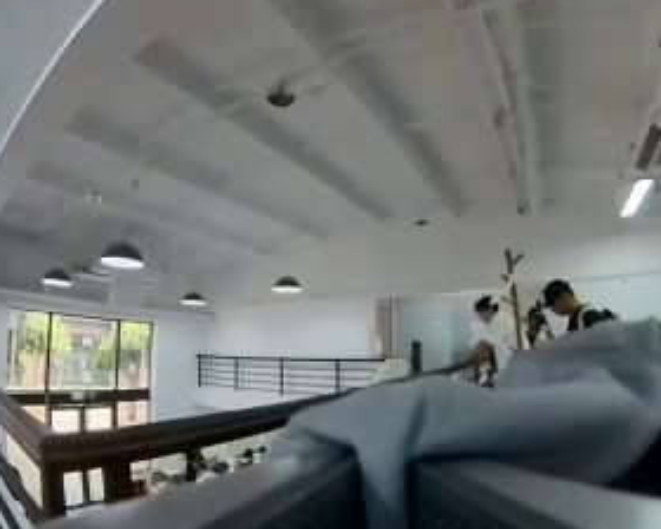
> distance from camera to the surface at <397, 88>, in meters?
3.318
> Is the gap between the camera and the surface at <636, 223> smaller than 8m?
yes
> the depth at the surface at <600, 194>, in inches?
192.4
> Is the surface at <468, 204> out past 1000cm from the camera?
no
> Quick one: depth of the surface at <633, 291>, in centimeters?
445.4
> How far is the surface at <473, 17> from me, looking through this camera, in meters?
2.167
